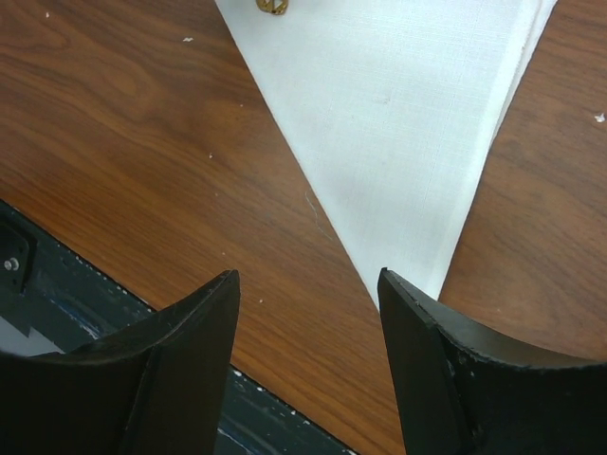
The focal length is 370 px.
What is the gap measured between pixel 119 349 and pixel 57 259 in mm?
373

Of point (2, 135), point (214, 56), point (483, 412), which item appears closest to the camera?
point (483, 412)

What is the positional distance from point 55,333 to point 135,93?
0.268 m

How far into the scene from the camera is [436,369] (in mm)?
82

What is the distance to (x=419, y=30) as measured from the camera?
223mm

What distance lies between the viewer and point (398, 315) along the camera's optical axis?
0.380ft

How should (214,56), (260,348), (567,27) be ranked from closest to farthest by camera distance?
(567,27)
(214,56)
(260,348)

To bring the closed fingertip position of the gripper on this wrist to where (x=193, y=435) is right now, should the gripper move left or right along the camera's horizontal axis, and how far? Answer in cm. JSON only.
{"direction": "left", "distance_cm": 2.8}

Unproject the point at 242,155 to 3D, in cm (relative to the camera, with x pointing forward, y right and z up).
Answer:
(28.2, -5.2, 5.9)

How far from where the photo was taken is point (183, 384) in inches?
3.38

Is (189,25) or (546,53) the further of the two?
(189,25)

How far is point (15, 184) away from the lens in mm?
378

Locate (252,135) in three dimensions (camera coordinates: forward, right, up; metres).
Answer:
(0.275, -0.043, 0.073)

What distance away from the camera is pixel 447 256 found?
0.791 feet

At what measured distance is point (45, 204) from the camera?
1.207 feet

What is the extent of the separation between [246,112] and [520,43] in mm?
179

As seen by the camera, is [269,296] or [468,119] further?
[269,296]

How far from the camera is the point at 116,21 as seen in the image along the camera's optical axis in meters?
0.299

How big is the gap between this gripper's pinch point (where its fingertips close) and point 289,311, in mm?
151

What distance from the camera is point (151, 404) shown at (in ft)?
0.226

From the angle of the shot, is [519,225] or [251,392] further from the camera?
[251,392]

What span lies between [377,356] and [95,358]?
0.239 metres

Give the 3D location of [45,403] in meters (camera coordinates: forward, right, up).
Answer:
(0.047, -0.034, -0.022)

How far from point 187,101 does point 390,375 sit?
0.260 meters

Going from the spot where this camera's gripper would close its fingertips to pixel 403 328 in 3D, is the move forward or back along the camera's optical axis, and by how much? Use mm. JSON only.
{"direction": "back", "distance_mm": 39}

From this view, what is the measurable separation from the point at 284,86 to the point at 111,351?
22.7 cm

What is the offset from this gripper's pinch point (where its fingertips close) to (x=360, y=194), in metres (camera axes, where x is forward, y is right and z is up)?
(0.105, 0.035, 0.044)
